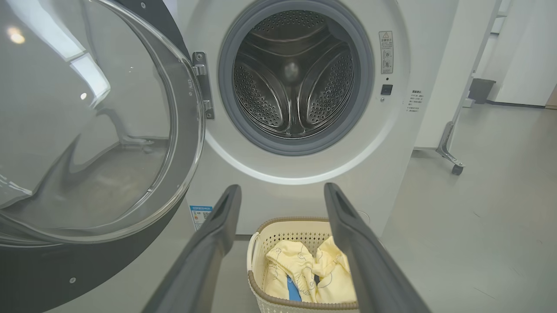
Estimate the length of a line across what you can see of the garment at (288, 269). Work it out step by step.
Physical size ≈ 10.6 cm
Opposite edges: (267, 268), (311, 272)
Apparent size = √((311 − 267)² + (272 − 268)²) = 44 px
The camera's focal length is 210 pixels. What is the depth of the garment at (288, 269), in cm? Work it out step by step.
Distance from the camera = focal length × physical size / apparent size = 210 × 10.6 / 44 = 50.6 cm
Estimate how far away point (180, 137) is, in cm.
35.9
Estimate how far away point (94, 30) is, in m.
0.239
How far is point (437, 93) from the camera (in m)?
1.043
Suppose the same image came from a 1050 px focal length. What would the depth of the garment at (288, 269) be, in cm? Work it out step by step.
Distance from the camera = focal length × physical size / apparent size = 1050 × 10.6 / 44 = 253.0 cm
